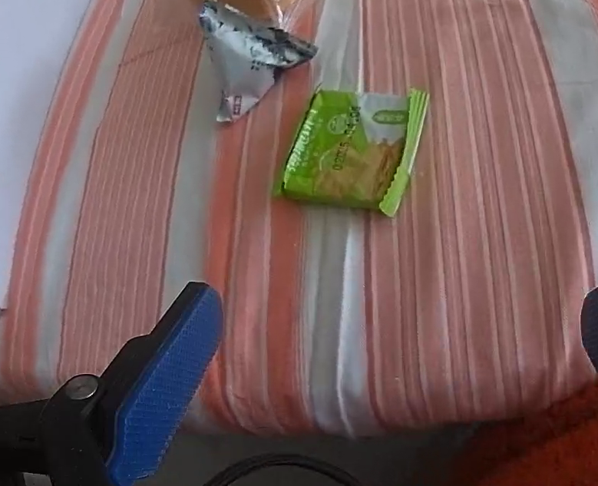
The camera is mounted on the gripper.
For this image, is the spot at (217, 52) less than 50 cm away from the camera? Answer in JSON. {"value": true}
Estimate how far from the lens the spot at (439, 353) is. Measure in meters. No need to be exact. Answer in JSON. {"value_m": 0.16}
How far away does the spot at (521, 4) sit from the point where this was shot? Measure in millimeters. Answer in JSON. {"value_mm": 178}
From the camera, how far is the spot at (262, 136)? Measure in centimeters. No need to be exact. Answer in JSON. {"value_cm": 22}
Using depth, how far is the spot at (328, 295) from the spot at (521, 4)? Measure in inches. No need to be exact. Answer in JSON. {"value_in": 6}
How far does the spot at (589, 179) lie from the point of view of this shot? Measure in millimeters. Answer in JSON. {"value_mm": 144}
